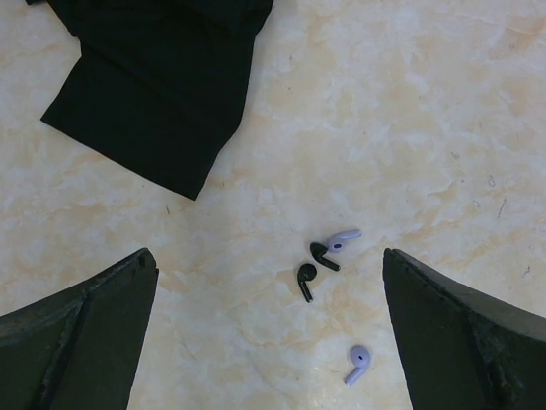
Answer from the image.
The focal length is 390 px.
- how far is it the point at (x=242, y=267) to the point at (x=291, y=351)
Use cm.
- Estimated: 8.2 centimetres.
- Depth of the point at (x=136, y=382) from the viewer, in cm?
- The depth is 32.3 centimetres.
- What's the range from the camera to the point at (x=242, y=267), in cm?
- That's 33.8 centimetres.
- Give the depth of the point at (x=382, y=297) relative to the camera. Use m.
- The camera is 0.327 metres from the point at (x=382, y=297).
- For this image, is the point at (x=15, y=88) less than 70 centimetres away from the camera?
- yes
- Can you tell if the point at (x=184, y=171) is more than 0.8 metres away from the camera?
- no
